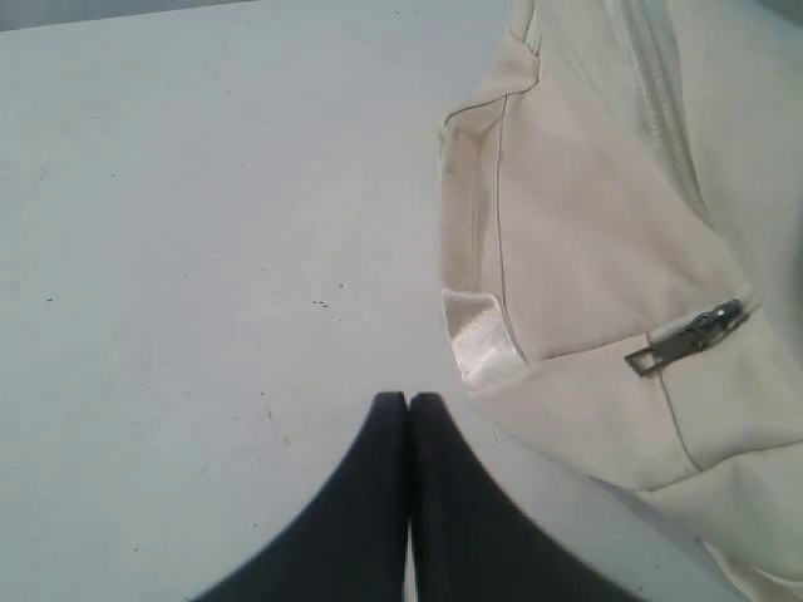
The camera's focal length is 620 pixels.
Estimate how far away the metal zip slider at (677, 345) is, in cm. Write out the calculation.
Physical size ≈ 4.2 cm
Opposite edges: (634, 370), (743, 309)
Size in pixels = √((743 − 634)² + (370 − 309)²) = 125 px
Distance = focal length × physical size / size in pixels = 620 × 4.2 / 125 = 20.8 cm
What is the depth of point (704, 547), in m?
0.227
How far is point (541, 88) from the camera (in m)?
0.362
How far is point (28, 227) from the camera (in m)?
0.413
